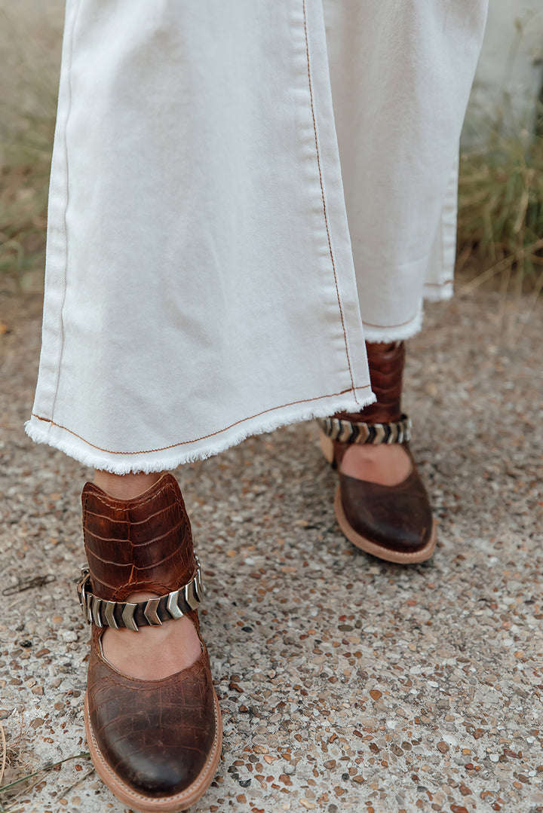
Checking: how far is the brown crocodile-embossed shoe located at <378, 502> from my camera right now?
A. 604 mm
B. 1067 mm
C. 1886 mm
B
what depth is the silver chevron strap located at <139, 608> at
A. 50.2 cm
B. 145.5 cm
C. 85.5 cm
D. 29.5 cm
C
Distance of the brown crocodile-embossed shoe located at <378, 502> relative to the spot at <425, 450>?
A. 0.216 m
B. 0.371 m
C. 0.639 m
A
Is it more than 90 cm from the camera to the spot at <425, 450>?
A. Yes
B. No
A
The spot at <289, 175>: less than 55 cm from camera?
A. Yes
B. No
B
